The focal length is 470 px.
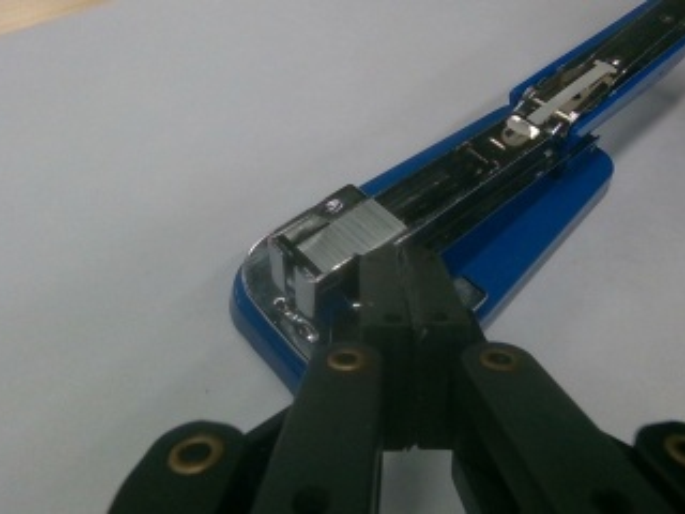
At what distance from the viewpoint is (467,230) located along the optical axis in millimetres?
121

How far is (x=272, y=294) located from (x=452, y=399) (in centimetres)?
5.6

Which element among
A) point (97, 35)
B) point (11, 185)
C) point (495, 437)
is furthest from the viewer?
point (97, 35)

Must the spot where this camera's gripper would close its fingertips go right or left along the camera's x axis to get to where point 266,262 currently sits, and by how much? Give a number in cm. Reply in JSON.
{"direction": "left", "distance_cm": 3.1}

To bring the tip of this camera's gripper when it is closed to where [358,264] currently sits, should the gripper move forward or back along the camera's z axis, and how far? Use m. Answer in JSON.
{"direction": "back", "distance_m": 0.023}

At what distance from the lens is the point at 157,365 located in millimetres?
121

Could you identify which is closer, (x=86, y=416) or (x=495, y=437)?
(x=495, y=437)

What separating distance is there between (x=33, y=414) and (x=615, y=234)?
177 millimetres

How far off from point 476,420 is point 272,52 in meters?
0.19

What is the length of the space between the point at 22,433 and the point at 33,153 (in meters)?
0.10

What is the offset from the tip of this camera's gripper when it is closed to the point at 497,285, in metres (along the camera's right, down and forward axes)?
(0.031, 0.000, 0.015)

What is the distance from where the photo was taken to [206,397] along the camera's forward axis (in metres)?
0.12

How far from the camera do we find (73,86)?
0.19 metres

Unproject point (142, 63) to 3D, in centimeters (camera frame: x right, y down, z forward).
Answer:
(-8.6, -8.3, 20.0)

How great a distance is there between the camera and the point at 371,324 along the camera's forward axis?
0.07 m

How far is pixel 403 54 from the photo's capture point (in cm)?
21.2

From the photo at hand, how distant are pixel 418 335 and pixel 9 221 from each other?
14.1 cm

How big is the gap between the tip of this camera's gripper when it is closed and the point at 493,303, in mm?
32

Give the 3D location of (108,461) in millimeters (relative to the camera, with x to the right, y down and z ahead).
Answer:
(-54, 47, 107)

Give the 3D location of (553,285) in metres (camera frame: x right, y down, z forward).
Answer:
(0.064, 0.009, 0.140)

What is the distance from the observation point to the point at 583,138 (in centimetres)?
14.8

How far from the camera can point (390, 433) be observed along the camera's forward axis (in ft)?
0.24

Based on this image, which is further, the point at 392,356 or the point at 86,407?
the point at 86,407

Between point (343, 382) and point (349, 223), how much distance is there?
4.8 centimetres

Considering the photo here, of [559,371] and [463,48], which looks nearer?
[559,371]

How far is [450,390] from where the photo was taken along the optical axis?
0.237 feet

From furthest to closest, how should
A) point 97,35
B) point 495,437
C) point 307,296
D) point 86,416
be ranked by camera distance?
point 97,35
point 86,416
point 307,296
point 495,437
